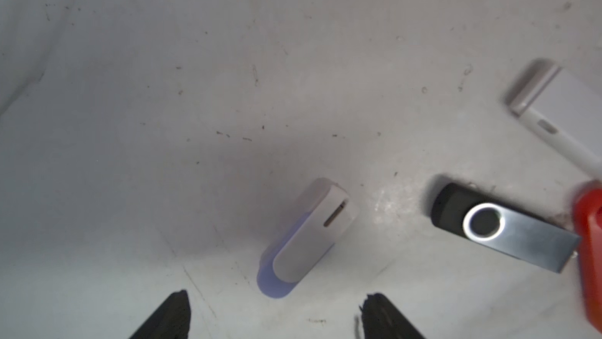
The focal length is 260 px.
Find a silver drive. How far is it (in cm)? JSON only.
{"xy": [527, 238], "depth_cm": 10.3}
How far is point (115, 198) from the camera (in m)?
0.133
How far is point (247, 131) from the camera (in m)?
0.117
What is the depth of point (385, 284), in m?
0.124
